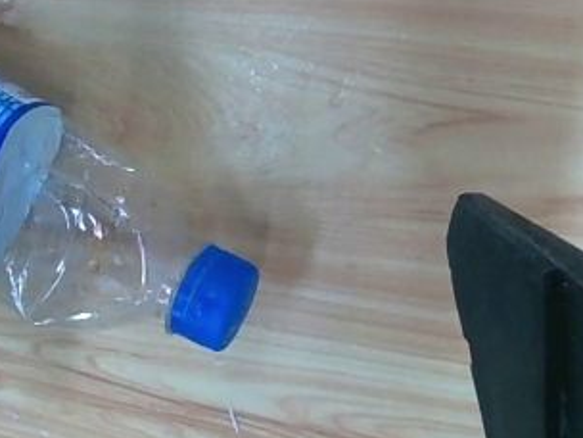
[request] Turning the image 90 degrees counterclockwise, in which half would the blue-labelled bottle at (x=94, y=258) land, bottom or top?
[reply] Bottom.
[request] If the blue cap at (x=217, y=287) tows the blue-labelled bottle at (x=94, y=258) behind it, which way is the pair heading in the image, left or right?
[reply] Right.
